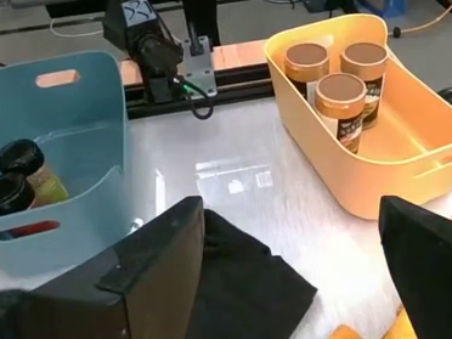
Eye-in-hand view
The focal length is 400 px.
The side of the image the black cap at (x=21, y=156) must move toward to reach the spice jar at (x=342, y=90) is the right.
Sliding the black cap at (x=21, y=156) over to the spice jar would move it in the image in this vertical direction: up.
